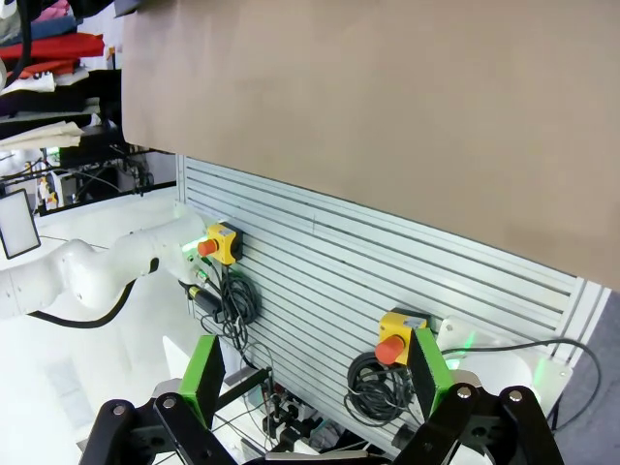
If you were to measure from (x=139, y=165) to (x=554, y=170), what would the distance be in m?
3.02

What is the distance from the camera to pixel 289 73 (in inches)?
17.72

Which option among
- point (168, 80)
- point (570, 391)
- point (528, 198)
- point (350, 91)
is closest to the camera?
point (528, 198)

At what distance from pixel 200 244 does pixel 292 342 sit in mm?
325

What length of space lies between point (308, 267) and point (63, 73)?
1.69 m

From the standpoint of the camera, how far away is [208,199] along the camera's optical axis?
90.1cm

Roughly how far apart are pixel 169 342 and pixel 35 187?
2429 mm

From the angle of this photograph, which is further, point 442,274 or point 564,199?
point 442,274

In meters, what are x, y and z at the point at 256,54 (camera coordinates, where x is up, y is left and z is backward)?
(0.280, 0.081, -0.478)

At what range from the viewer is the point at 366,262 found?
62.8cm

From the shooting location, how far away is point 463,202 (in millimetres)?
352

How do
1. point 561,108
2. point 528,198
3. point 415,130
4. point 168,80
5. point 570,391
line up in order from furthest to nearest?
point 570,391
point 168,80
point 415,130
point 528,198
point 561,108

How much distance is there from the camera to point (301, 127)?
18.32 inches

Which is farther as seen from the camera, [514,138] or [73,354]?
[73,354]

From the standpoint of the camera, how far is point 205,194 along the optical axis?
0.91m

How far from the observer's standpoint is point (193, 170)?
0.92 meters

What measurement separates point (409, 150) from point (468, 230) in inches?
4.34

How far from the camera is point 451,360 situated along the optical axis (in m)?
0.53

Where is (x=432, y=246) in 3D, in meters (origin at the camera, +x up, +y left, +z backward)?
(-0.011, -0.194, -0.535)

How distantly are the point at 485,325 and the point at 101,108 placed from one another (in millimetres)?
2006

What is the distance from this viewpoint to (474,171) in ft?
1.10

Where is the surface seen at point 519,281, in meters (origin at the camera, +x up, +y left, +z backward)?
(-0.061, -0.309, -0.452)

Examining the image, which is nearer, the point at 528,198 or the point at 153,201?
the point at 528,198
